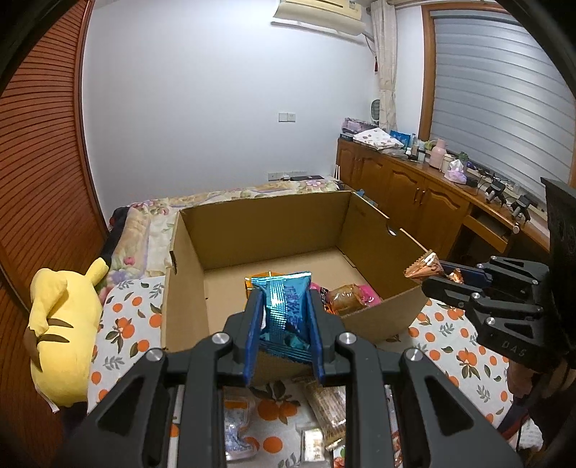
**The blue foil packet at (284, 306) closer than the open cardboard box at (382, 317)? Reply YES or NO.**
YES

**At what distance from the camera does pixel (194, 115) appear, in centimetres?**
158.2 centimetres

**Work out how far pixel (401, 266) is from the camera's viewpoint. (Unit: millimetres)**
295 millimetres

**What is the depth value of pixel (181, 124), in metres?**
1.577 metres

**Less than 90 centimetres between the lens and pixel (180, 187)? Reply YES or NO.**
NO

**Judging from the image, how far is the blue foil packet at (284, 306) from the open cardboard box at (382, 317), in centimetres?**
14.4 centimetres

